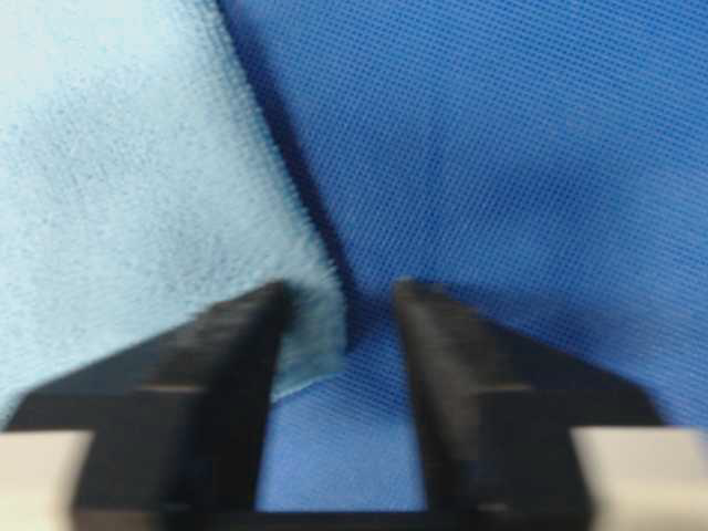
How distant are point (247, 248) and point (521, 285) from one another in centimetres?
6.3

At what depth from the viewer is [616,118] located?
156 millimetres

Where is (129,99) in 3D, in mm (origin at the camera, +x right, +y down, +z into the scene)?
(-49, -39, 160)

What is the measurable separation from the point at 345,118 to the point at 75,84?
0.061m

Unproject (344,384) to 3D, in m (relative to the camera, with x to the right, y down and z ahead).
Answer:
(-0.001, 0.025, 0.164)

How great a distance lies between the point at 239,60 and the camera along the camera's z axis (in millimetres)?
160

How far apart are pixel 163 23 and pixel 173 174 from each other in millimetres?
33

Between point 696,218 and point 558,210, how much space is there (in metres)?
0.030

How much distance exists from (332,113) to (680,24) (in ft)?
0.253

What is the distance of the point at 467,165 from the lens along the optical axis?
15.9 centimetres

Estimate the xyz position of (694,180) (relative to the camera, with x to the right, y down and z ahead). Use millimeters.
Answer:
(75, -21, 157)

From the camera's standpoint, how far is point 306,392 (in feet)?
0.564

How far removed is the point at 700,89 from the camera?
155 mm

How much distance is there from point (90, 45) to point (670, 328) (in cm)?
14.3

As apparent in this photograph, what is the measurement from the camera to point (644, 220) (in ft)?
0.518

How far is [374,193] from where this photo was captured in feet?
0.527

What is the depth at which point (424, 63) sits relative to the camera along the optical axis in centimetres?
15.8

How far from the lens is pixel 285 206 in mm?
160
